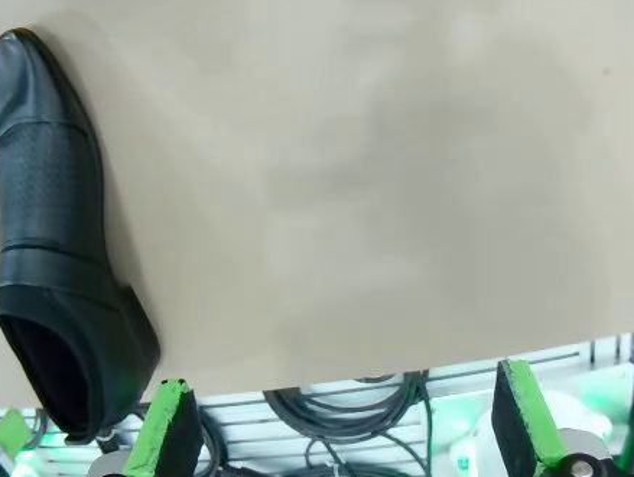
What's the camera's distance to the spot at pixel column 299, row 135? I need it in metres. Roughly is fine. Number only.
0.30
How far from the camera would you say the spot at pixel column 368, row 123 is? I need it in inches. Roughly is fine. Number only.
12
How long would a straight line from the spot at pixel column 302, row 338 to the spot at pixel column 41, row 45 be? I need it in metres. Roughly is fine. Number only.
0.27
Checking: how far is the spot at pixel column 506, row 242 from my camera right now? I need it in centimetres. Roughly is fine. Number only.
31
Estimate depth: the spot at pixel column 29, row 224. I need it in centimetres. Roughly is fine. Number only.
28
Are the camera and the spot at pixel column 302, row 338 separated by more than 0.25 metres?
yes
